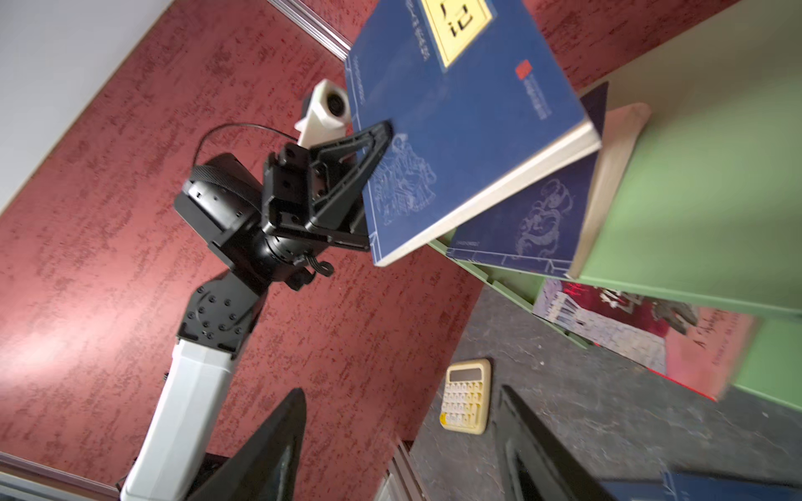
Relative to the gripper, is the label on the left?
no
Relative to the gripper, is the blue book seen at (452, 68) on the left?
no
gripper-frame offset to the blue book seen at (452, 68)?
right 1.1 inches, up 3.9 inches, forward 4.4 inches
